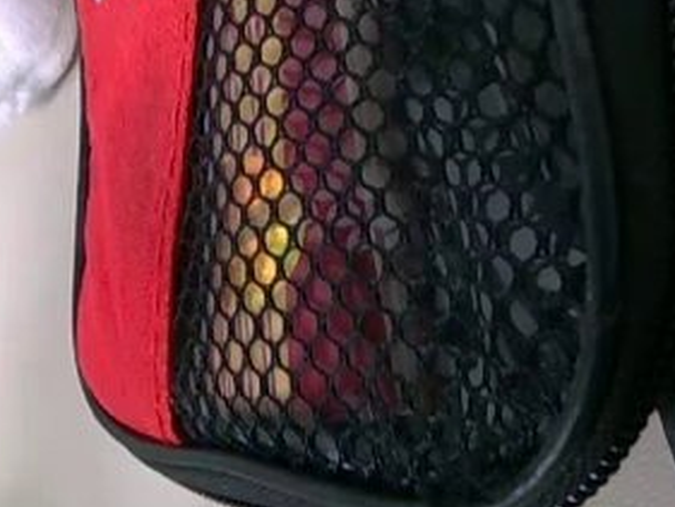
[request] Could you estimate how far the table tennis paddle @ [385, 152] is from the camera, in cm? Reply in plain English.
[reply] The z-distance from the camera to the table tennis paddle @ [385, 152] is 10.2 cm.
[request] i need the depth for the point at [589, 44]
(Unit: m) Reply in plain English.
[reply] The range from the camera to the point at [589, 44] is 0.081 m.
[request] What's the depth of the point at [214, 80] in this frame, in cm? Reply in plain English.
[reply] The range from the camera to the point at [214, 80] is 13.0 cm.
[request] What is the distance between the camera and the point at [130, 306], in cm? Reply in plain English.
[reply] The point at [130, 306] has a depth from the camera of 15.3 cm.
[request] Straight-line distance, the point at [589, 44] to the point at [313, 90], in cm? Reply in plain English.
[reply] Straight-line distance, the point at [589, 44] to the point at [313, 90]: 3.9 cm.
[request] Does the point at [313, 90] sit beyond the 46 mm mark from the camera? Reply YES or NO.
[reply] YES
